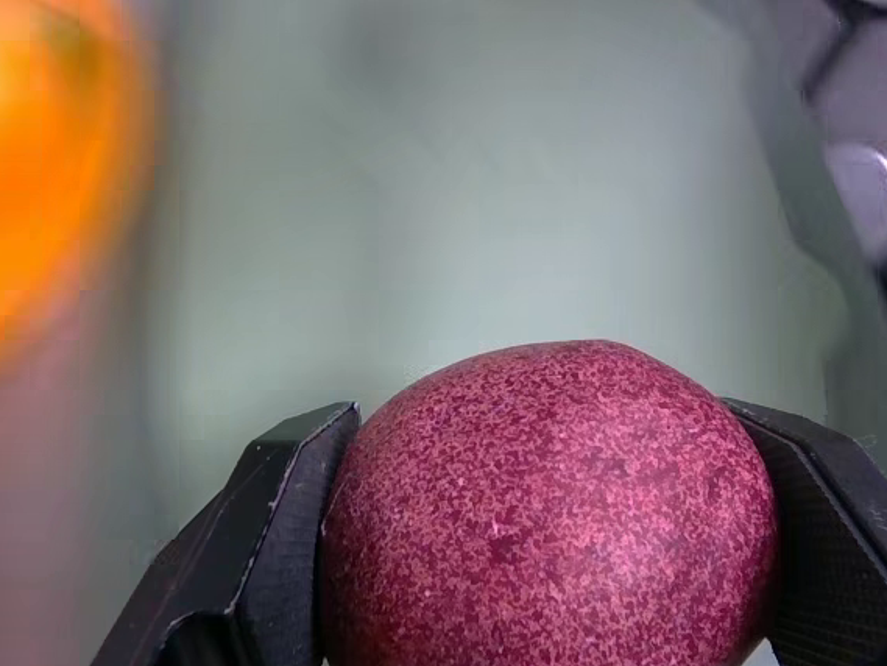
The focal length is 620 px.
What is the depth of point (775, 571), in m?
0.072
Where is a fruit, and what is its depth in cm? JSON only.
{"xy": [549, 537], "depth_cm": 6.3}
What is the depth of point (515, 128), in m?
0.156
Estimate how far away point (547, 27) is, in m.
0.170
